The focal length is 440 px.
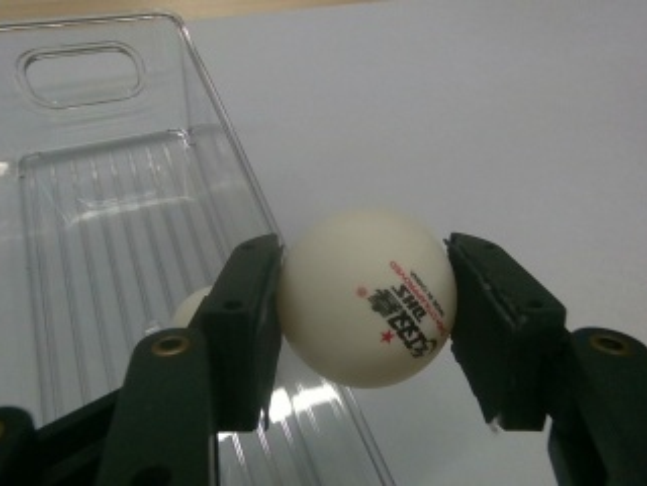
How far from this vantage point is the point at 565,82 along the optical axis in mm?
360

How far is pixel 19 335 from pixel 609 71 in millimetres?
466

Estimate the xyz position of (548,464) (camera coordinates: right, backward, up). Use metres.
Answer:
(0.097, -0.188, -0.096)

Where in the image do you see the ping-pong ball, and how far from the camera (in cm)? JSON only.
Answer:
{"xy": [368, 298], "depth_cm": 7.0}

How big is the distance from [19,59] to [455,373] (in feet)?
0.817

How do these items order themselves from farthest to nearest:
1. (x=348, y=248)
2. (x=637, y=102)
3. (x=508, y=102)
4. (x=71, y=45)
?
(x=637, y=102) > (x=508, y=102) > (x=71, y=45) > (x=348, y=248)

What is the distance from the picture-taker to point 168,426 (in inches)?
2.12

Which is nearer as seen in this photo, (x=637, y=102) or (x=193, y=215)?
(x=193, y=215)

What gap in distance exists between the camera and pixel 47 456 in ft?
0.198

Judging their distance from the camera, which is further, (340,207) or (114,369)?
(340,207)

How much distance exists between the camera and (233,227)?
23.4 centimetres

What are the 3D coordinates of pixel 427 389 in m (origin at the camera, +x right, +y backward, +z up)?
(0.047, -0.199, -0.067)

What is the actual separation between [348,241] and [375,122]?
0.787 feet

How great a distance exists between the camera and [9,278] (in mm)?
200

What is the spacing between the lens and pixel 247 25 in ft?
1.103

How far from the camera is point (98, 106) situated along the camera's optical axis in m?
0.238

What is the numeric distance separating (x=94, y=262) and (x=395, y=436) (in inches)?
6.34

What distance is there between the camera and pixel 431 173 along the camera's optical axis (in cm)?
27.9
